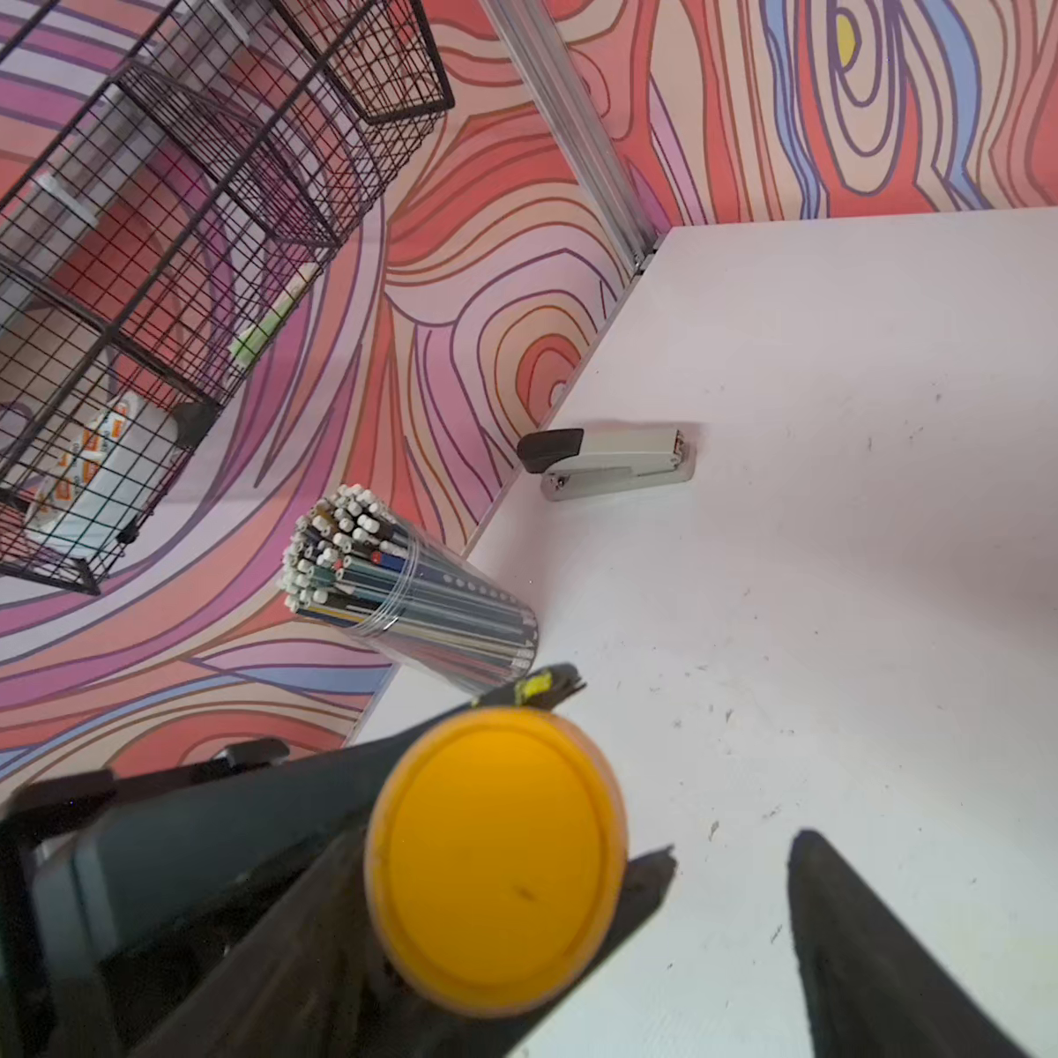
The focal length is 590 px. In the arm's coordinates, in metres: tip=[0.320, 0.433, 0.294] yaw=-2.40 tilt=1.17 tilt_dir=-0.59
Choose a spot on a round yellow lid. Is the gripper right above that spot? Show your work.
Round yellow lid: at (494, 857)
Where the gripper would land: (588, 866)
Gap right in the image ≈ 0.002 m
Gap up in the image ≈ -0.003 m
Image right, in the arm's axes = (cos(yaw), sin(yaw)) = (cos(-2.40), sin(-2.40)) = (-0.737, -0.675)
Image up, in the arm's axes = (-sin(yaw), cos(yaw)) = (0.675, -0.737)
Move = gap right × image right + gap up × image up = 0.002 × (-0.737, -0.675) + (-0.003) × (0.675, -0.737) = (-0.003, 0.001) m
Goal = tip + move = (0.320, 0.433) + (-0.003, 0.001) = (0.317, 0.434) m
Distance to move = √((-0.003)² + 0.001²) = 0.003 m
Lined up (within 0.02 m)? 0.003 < 0.02, so yes
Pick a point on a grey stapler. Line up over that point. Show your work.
Grey stapler: at (613, 459)
Where the gripper would land: (588, 866)
Gap right in the image ≈ -0.108 m (measured in the arm's xy plane; from this camera angle, the point appears right of the landing spot)
Gap up in the image ≈ 0.317 m
Image right, in the arm's axes = (cos(yaw), sin(yaw)) = (cos(-2.40), sin(-2.40)) = (-0.737, -0.675)
Image up, in the arm's axes = (-sin(yaw), cos(yaw)) = (0.675, -0.737)
Move = gap right × image right + gap up × image up = -0.108 × (-0.737, -0.675) + 0.317 × (0.675, -0.737) = (0.294, -0.161) m
Goal = tip + move = (0.320, 0.433) + (0.294, -0.161) = (0.614, 0.272) m
Distance to move = √(0.294² + (-0.161)²) = 0.335 m
Lined up already (within 0.02 m)? 0.335 ≥ 0.02, so no
